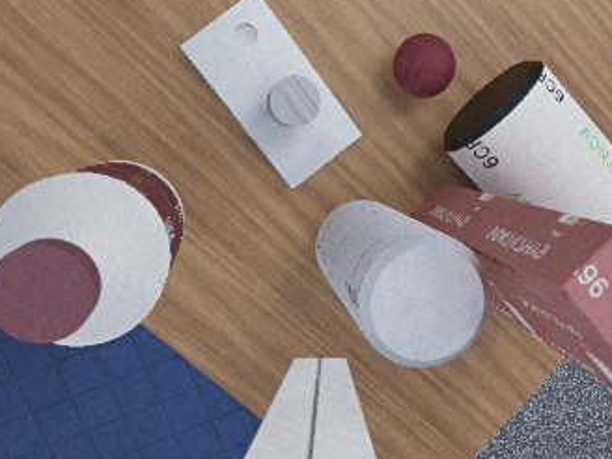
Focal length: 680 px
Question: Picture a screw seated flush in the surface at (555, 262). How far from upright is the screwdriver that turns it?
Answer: About 90 deg.

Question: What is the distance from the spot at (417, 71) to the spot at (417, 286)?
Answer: About 13.8 cm.

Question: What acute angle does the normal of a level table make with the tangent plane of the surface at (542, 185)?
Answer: About 60 deg.

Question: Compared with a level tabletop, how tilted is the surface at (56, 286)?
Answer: About 0 deg.

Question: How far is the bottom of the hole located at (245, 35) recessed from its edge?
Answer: About 0.4 cm.

